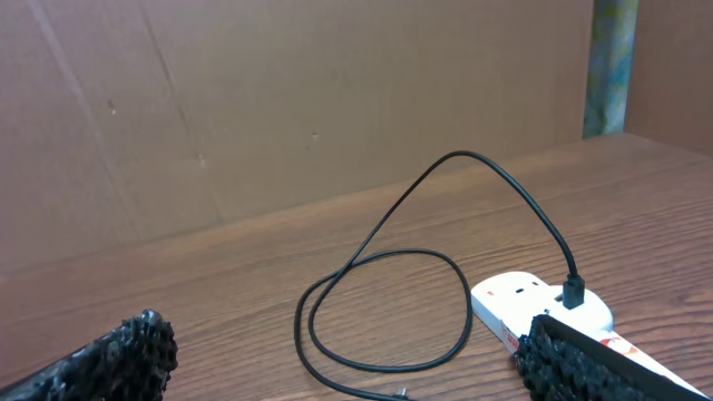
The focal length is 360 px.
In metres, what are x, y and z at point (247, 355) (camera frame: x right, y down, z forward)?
(-0.101, 0.151, 0.347)

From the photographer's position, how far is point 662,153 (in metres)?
0.552

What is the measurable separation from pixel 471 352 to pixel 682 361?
0.474ft

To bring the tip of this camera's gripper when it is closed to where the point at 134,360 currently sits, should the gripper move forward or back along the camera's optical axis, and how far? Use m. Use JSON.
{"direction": "back", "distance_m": 0.017}

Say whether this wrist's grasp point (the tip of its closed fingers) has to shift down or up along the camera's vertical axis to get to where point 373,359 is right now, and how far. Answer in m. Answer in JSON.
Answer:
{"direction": "down", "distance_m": 0.105}

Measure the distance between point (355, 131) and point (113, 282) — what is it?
0.435 metres

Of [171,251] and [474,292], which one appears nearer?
[474,292]

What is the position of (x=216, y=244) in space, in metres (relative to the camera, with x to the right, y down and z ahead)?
(-0.215, 0.072, 0.568)

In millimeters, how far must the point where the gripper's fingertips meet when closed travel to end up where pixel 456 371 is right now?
234

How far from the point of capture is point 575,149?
0.625 meters

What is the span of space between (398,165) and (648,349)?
1.410ft

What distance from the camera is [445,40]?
1.857 ft

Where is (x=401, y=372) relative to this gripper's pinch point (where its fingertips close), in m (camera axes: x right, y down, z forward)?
(0.040, 0.108, 0.202)

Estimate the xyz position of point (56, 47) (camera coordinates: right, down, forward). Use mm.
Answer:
(-425, -218, 513)

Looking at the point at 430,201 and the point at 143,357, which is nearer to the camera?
the point at 143,357

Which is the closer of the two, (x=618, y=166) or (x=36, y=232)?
(x=618, y=166)

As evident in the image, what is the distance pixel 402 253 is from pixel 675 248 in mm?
279

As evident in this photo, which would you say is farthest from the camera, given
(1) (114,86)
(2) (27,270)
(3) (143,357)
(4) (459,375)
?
(2) (27,270)

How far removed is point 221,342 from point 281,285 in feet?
0.306

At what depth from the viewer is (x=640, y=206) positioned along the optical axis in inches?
17.33

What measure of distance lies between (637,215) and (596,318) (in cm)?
26.0

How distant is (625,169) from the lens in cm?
52.7

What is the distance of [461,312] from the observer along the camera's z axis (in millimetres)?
342

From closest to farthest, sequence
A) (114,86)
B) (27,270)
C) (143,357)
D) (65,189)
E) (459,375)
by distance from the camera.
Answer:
(143,357) → (459,375) → (114,86) → (65,189) → (27,270)

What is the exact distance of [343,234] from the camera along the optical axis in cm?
51.8

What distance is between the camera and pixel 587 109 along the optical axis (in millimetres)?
655

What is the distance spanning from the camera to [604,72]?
645 millimetres
